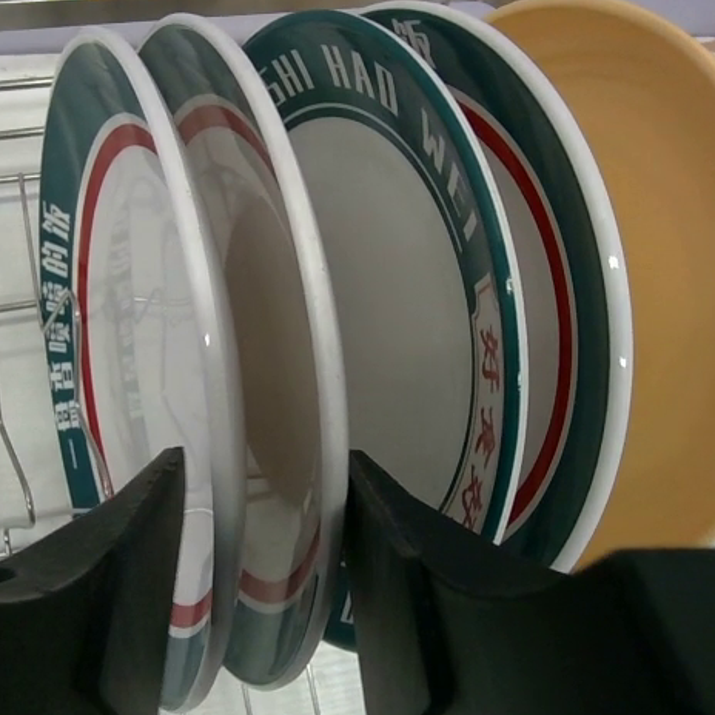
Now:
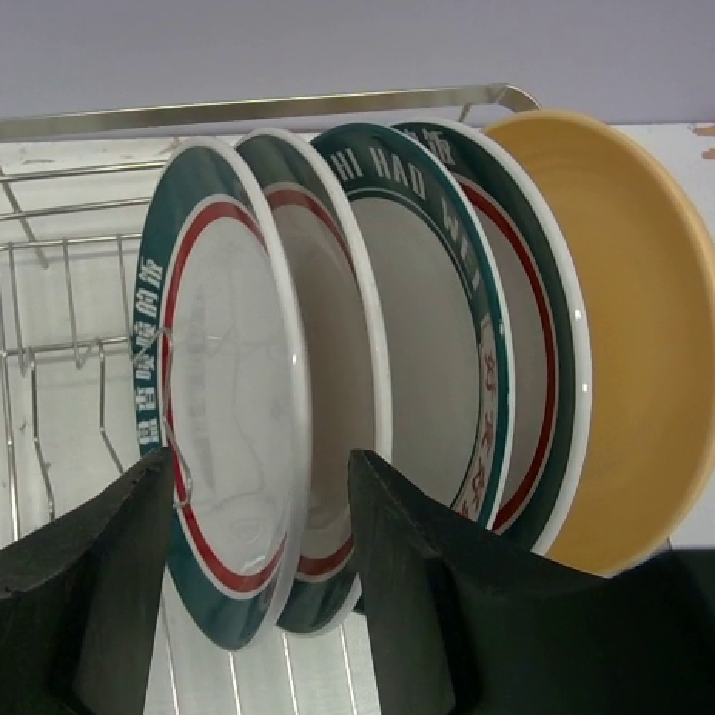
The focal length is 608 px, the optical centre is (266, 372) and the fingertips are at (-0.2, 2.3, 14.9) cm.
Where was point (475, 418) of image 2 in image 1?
[467, 404]
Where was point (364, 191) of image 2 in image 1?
[317, 109]
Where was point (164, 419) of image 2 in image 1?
[84, 400]
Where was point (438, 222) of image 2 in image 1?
[416, 147]
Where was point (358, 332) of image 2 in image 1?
[297, 300]
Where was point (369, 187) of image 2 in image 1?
[322, 102]
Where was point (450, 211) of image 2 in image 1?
[435, 129]
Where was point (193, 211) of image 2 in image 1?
[97, 139]
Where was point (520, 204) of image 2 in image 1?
[533, 117]
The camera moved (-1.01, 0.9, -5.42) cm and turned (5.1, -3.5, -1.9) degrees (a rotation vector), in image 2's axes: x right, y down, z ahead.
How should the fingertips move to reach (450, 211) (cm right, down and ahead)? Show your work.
Same point in image 1: (435, 129)
Lens distortion: small
Corrected for the turn = (435, 129) rotated by (-5.1, 3.5, 1.9) degrees = (477, 192)
Disparity in x = 477 - 450 = 27 px
Pixels from centre = 477 - 266 = 211 px
Depth = (focal length · move right - pixels from centre · move ahead) / disparity = (608 · (-1.01) - 211 · (-5.42)) / 27 = (-614.08 - (-1143.62)) / 27 = 529.54 / 27 = 19.6 cm
Right of the camera = (x - centre x) · depth / focal length = (450 - 266) · 19.6 / 608 = 5.9 cm
Down from the camera = (y - centre y) · depth / focal length = (211 - 372) · 19.6 / 608 = -5.2 cm
Offset = (right, down, depth) - fingertips = (5.9, -5.2, 19.6) - (-0.2, 2.3, 14.9) = (6.1, -7.5, 4.7) cm
Between the fingers? no
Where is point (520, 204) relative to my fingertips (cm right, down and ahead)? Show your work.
Same point in image 1: (533, 117)
Lens distortion: small
Corrected for the turn = (533, 117) rotated by (-5.1, 3.5, 1.9) degrees = (577, 182)
Disparity in x = 577 - 520 = 57 px
Pixels from centre = 577 - 266 = 311 px
Depth = (focal length · move right - pixels from centre · move ahead) / disparity = (608 · (-1.01) - 311 · (-5.42)) / 57 = (-614.08 - (-1685.62)) / 57 = 1071.54 / 57 = 18.8 cm
Right of the camera = (x - centre x) · depth / focal length = (520 - 266) · 18.8 / 608 = 7.9 cm
Down from the camera = (y - centre y) · depth / focal length = (204 - 372) · 18.8 / 608 = -5.2 cm
Offset = (right, down, depth) - fingertips = (7.9, -5.2, 18.8) - (-0.2, 2.3, 14.9) = (8.1, -7.5, 3.9) cm
Between the fingers? no
